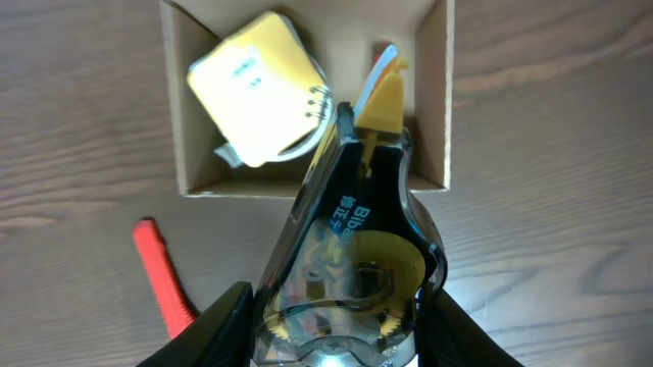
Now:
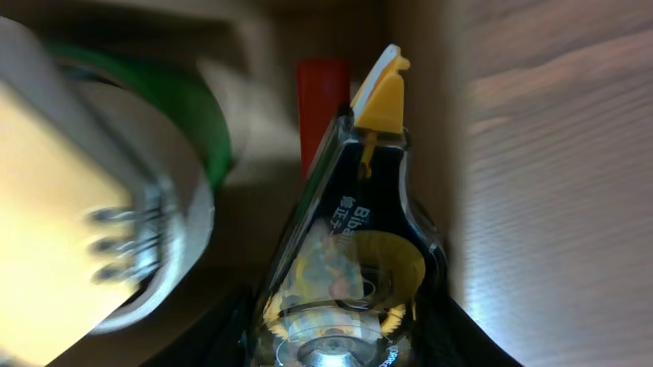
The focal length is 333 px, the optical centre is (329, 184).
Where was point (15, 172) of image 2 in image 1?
[293, 67]
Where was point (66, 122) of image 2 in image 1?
[307, 55]
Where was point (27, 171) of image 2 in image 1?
[296, 68]
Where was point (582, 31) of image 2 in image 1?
[509, 61]
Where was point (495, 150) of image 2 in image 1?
[467, 117]
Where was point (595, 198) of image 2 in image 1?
[520, 149]
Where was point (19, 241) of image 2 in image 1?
[286, 93]
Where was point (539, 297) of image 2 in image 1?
[491, 209]
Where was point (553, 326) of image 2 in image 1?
[500, 230]
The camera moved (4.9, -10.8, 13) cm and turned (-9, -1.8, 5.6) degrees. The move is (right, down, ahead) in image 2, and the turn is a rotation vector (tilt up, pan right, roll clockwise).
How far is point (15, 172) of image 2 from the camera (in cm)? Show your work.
Match in image 1: (293, 67)
Lens distortion: small
With the camera's turn undone = (293, 67) rotated by (9, 1.8, -5.6) degrees = (287, 9)
Shift in x = 287 - 15 = 272 px
Pixels from centre = 287 - 329 = -42 px
Depth = (focal length × move right - pixels from centre × move ahead) / shift = (333 × 4.9 - (-42) × 13) / 272 = (1631.7 - (-546)) / 272 = 2177.7 / 272 = 8.0 cm
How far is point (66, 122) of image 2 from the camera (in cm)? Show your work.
Match in image 1: (307, 55)
Lens distortion: small
With the camera's turn undone = (307, 55) rotated by (9, 1.8, -5.6) degrees = (300, -7)
Shift in x = 300 - 66 = 234 px
Pixels from centre = 300 - 329 = -29 px
Depth = (focal length × move right - pixels from centre × move ahead) / shift = (333 × 4.9 - (-29) × 13) / 234 = (1631.7 - (-377)) / 234 = 2008.7 / 234 = 8.6 cm
